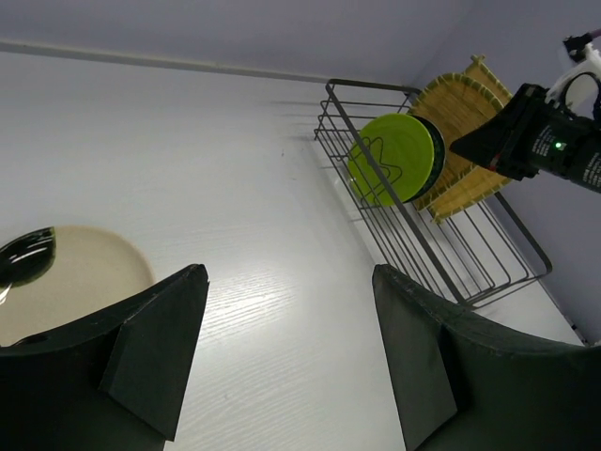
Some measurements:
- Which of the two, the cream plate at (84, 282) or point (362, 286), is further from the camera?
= point (362, 286)
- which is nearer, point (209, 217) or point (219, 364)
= point (219, 364)
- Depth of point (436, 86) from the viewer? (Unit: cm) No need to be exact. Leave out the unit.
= 61
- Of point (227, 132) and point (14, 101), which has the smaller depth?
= point (14, 101)
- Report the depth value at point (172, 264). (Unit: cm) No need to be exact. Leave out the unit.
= 41
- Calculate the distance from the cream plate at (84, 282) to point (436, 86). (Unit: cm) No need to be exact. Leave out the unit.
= 58
